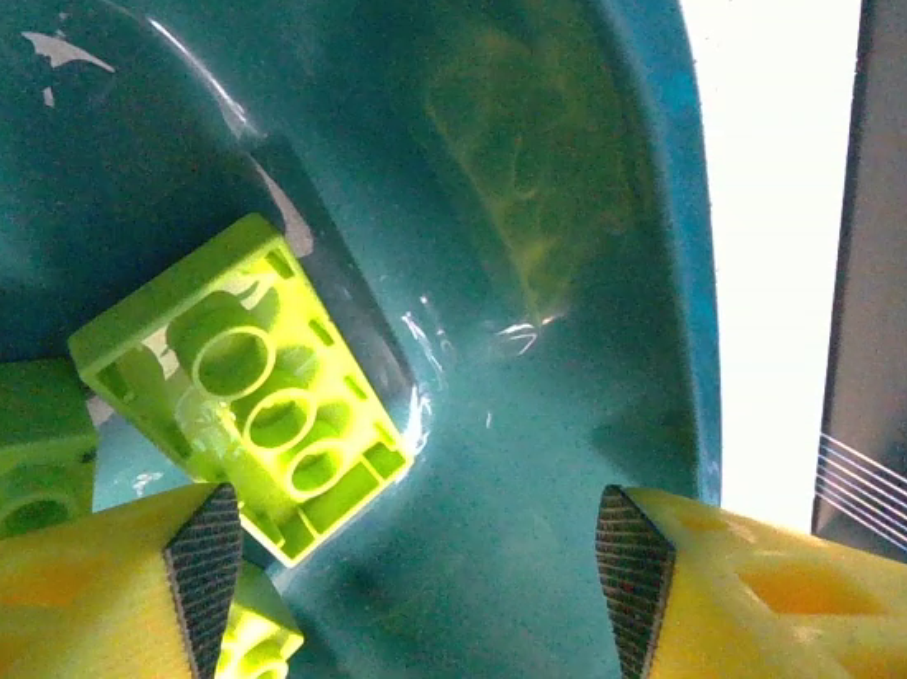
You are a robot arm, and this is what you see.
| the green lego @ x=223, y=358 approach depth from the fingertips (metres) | 0.01 |
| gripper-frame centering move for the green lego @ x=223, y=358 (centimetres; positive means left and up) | +3, +2 |
